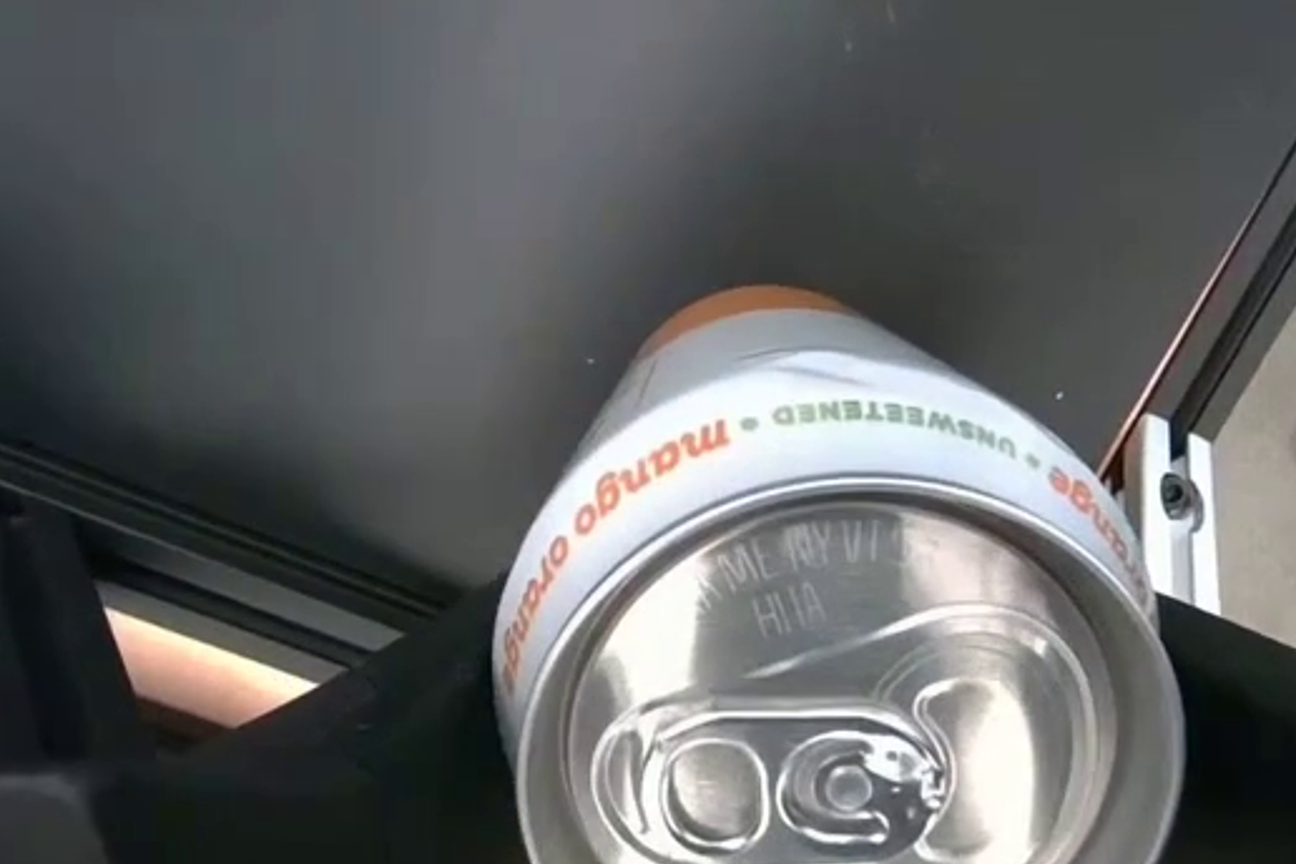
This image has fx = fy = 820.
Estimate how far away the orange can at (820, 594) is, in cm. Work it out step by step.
Physical span ~ 5.7 cm
Opposite edges: (503, 594), (1151, 594)
Apparent span = 1151 - 503 = 648 px
Distance from the camera = focal length * physical span / apparent span = 820 * 5.7 / 648 = 7.2 cm
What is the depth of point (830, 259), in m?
0.178
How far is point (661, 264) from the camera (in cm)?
17.8
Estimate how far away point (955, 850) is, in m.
0.073
